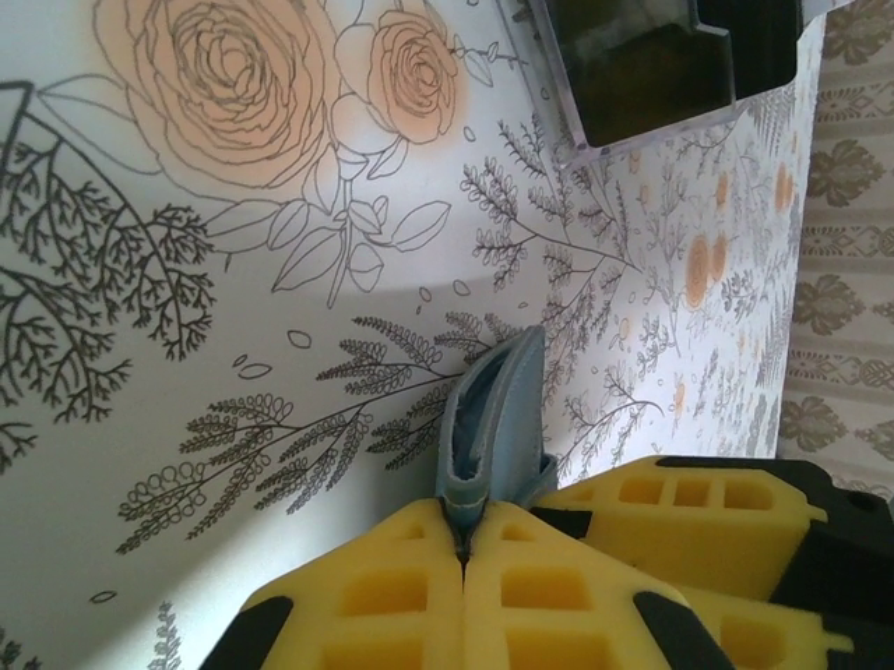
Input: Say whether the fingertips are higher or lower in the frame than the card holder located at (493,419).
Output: Lower.
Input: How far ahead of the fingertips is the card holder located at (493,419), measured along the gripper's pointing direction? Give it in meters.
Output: About 0.017 m.
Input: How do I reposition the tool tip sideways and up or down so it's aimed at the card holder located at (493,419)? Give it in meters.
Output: 0.006 m to the right, 0.012 m up.
